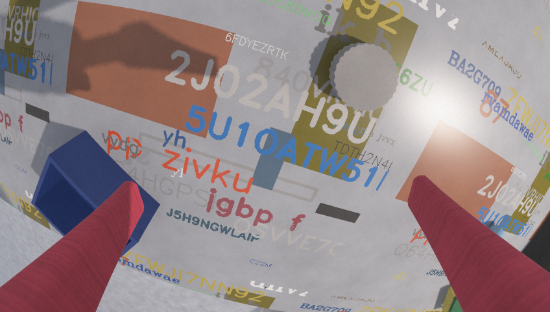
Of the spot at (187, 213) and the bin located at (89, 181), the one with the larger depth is the spot at (187, 213).
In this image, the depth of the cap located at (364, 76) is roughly 6.5 in.
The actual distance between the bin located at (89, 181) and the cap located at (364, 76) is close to 9.0 in.
